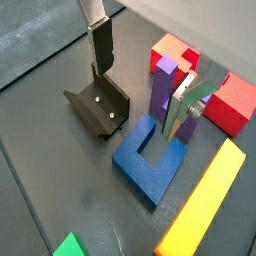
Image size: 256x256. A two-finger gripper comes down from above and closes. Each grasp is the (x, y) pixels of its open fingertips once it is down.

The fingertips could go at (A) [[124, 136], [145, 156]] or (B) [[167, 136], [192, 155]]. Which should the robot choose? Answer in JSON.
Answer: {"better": "A", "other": "off_balance"}

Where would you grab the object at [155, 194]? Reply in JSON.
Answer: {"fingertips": [[131, 210], [149, 152]]}

